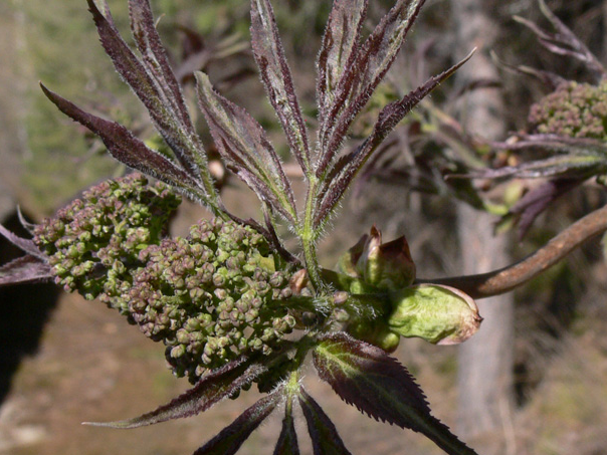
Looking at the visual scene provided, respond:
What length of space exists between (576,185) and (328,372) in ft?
1.91

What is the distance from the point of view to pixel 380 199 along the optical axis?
8023 mm

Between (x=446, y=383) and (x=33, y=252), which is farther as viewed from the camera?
(x=446, y=383)

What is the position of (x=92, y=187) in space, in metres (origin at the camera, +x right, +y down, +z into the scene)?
(-0.19, -0.04, 0.79)

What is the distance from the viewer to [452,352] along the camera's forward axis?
7960 mm

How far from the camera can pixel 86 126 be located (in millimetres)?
702

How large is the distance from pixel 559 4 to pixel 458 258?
8.35ft

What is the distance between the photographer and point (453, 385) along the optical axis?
7991 mm

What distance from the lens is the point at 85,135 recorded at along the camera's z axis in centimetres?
138

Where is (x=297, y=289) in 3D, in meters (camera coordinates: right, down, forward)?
(0.00, 0.05, 0.72)

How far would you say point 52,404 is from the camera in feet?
30.2

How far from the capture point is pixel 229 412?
7.54 meters

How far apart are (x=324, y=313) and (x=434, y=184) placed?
0.66 m

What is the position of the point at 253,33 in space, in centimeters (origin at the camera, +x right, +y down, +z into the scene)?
(-4, -18, 76)

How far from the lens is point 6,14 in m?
30.8

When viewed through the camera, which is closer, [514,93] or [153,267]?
[153,267]

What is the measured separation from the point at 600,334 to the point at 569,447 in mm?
1637

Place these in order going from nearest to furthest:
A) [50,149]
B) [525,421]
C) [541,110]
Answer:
[541,110] → [525,421] → [50,149]

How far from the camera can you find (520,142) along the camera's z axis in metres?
1.09

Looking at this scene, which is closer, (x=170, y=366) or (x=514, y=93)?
(x=170, y=366)

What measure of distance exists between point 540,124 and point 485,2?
221 inches

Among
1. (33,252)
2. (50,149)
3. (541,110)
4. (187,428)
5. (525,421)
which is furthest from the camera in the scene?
(50,149)

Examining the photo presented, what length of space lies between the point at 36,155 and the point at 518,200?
878 inches
